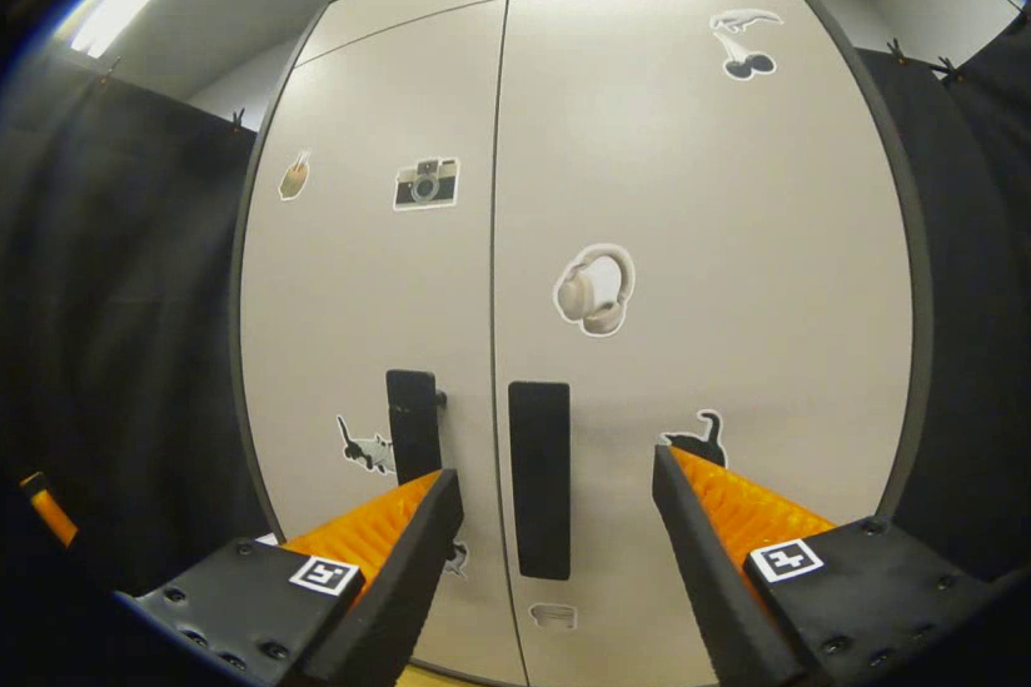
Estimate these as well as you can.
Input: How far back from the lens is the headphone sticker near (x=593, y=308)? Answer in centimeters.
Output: 20.9
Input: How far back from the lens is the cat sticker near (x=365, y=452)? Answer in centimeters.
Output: 23.9
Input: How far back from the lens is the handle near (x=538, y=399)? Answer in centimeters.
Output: 20.3
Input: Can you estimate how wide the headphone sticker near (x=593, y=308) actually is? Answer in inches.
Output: 1.6
